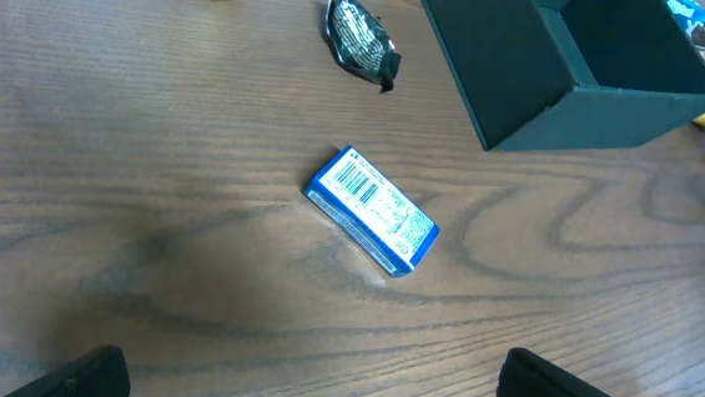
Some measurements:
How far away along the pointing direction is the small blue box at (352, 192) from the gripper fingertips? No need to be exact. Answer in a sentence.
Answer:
The approach depth from the fingertips to the small blue box at (352, 192) is about 0.14 m.
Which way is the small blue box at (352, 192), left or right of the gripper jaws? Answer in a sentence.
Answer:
To reach the small blue box at (352, 192), the hand has to go right.
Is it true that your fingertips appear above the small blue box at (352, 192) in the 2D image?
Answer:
No.
